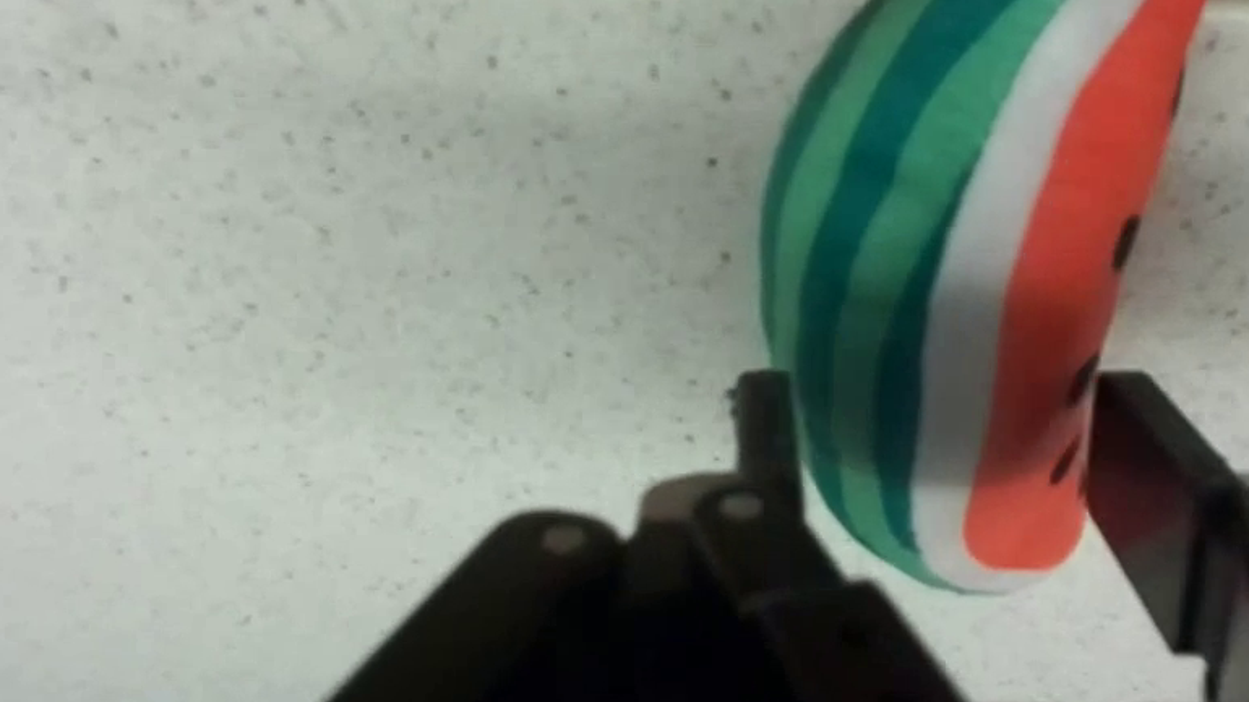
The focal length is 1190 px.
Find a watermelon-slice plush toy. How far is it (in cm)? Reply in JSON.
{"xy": [982, 119], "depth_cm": 14.2}
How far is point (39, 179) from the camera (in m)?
0.234
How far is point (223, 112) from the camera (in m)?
0.214
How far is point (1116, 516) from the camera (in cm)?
15.8
